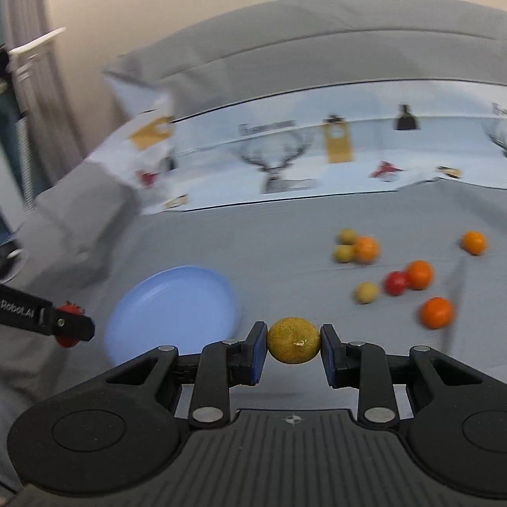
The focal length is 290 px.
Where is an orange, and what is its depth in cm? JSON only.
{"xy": [436, 310], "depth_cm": 30.3}
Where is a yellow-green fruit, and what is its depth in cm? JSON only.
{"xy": [293, 340], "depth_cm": 12.5}
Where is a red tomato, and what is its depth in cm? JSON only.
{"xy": [397, 280], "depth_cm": 35.4}
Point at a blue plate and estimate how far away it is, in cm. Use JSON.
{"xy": [185, 307], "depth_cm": 38.7}
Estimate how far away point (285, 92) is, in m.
0.577
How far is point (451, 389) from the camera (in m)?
0.063
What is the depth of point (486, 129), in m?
0.528
